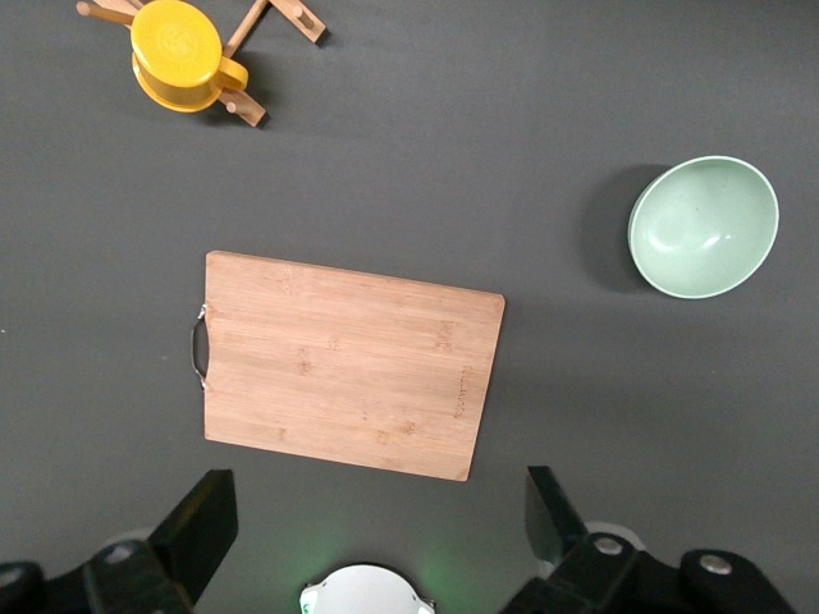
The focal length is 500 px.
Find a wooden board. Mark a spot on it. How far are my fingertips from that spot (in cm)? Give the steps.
Where the fingertips would meet: pixel (382, 499), depth ~ 16.4 cm
Wooden board: pixel (337, 365), depth ~ 57.3 cm
Ahead = object depth - fingertip depth = 57.3 - 16.4 = 40.9 cm
Right of the fingertips ~ -7.7 cm
Down from the fingertips ~ -0.1 cm
Straight-line distance = sqrt(ahead**2 + right**2 + down**2) = sqrt(40.9**2 + (-7.7)**2 + (-0.1)**2) = 41.6 cm
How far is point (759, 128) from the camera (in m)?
0.485
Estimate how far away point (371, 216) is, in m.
0.532
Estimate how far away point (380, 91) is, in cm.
49.4
